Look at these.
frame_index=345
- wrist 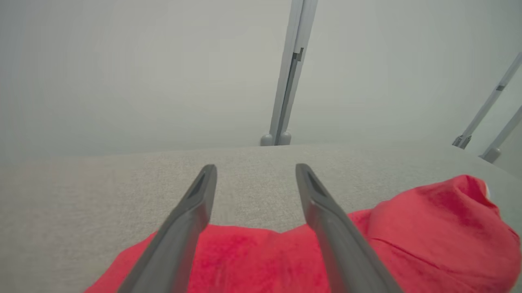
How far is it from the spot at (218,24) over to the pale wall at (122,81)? I get 26 cm.
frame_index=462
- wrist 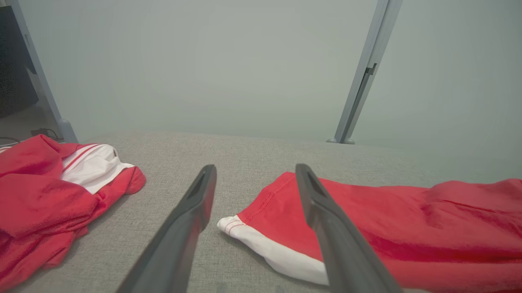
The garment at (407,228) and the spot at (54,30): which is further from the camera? The farther one is the spot at (54,30).
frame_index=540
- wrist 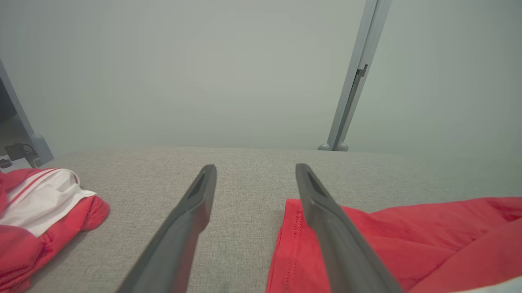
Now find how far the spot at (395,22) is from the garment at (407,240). About 61 cm, straight-line.
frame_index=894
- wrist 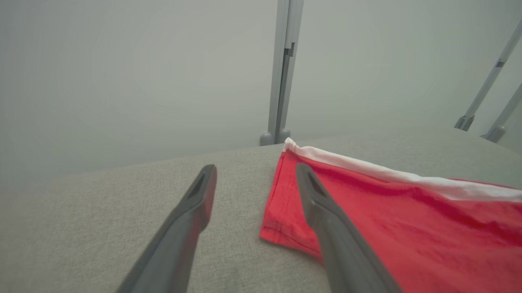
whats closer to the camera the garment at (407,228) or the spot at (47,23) Looks like the garment at (407,228).
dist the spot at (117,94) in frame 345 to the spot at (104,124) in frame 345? roughly 9 cm
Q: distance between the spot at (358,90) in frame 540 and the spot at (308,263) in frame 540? About 60 cm, straight-line.
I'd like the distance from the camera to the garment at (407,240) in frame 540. Depth: 18 cm.
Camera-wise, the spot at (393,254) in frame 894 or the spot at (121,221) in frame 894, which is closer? The spot at (393,254) in frame 894 is the nearer one.
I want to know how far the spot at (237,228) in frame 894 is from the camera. It's roughly 20 cm from the lens.
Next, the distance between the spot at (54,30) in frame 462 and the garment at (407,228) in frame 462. It comes to 90 cm.
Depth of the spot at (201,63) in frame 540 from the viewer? 54 cm or so.
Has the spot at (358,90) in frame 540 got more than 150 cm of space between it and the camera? No.
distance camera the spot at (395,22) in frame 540 That's 53 cm.
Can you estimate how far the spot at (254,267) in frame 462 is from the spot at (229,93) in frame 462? approx 55 cm
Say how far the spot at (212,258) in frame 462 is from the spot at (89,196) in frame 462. It's about 14 cm.
